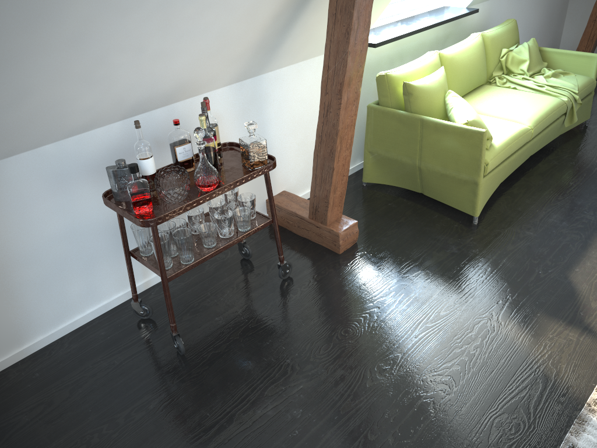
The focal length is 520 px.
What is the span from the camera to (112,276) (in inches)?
106

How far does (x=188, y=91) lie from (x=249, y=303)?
113cm

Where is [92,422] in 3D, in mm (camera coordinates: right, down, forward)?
(-850, 818, 2137)

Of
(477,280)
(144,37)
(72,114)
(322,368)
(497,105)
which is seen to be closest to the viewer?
(144,37)

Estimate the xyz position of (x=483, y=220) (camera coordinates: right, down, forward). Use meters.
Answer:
(1.18, -0.02, 3.29)

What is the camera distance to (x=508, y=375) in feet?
7.31

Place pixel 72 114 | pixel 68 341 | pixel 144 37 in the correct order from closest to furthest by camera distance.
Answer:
pixel 144 37 → pixel 72 114 → pixel 68 341

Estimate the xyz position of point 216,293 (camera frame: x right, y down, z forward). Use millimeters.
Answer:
(-448, 376, 2811)

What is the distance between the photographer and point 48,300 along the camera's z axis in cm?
247

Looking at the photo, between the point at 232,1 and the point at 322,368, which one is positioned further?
the point at 322,368

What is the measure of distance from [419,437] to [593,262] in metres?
1.58

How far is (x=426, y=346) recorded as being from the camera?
2400 millimetres

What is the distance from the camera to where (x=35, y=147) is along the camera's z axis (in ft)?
7.16

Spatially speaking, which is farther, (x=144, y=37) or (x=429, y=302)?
(x=429, y=302)

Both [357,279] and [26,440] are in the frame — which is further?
[357,279]

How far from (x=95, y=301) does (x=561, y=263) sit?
2.52 metres

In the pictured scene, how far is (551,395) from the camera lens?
2.13m

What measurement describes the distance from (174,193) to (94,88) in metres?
0.53

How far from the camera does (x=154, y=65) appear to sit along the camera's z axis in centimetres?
221

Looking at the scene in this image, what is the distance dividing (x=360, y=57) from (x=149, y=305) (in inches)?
63.6

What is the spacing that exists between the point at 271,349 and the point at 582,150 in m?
3.11

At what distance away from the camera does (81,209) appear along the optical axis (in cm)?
244

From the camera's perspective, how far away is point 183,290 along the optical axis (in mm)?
2844
